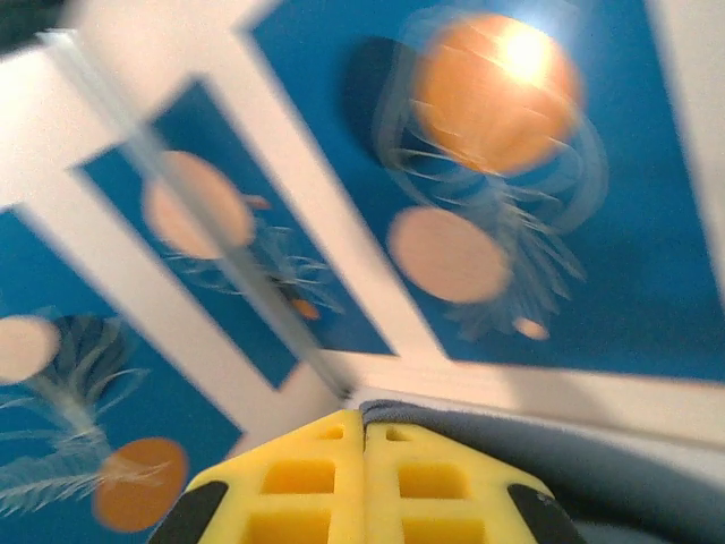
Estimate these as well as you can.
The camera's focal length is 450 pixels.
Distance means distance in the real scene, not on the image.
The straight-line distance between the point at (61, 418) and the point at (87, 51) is 63.3 centimetres.
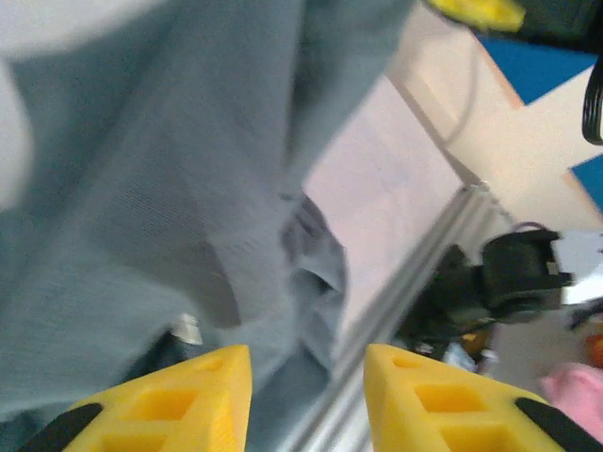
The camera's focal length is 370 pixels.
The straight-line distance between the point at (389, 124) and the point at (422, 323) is 30.7 centimetres.
